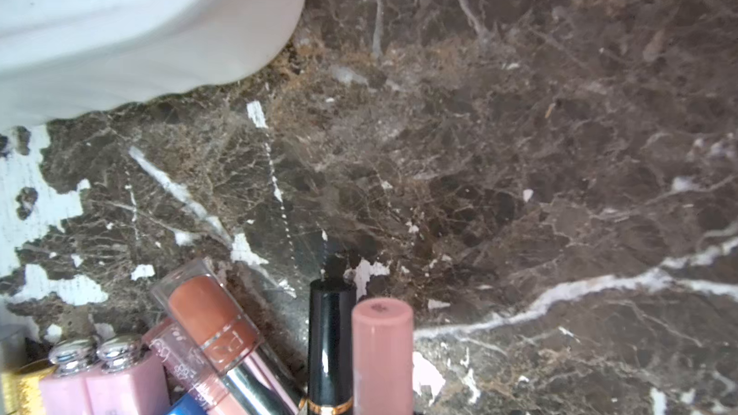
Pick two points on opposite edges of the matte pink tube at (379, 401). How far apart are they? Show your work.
Real size ≈ 1.5 cm
Edge pixels: (354, 401), (412, 401)
Apparent size = 412 - 354 = 58 px
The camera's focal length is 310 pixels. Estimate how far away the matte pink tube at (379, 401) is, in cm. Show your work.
Distance = focal length × real size / apparent size = 310 × 1.5 / 58 = 8.0 cm
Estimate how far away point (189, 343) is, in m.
0.133
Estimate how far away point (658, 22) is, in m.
0.126
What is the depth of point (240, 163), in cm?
13.5
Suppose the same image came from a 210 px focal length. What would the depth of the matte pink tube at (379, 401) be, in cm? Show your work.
Distance = focal length × real size / apparent size = 210 × 1.5 / 58 = 5.4 cm
